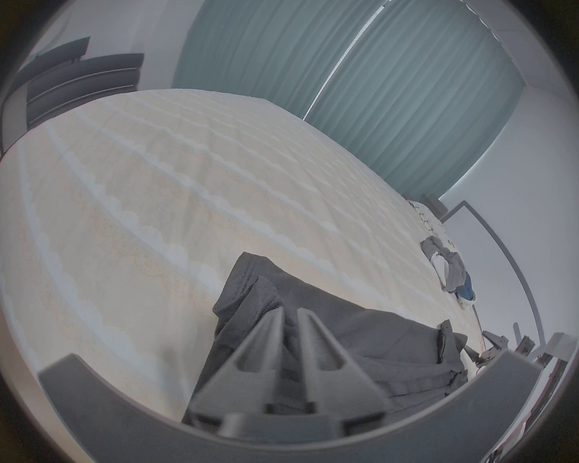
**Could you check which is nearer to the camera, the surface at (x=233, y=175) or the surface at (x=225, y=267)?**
the surface at (x=225, y=267)

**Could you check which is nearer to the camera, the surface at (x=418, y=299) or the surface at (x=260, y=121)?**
the surface at (x=418, y=299)

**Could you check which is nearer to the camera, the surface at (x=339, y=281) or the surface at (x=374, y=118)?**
the surface at (x=339, y=281)

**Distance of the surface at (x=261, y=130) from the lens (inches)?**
14.8 in

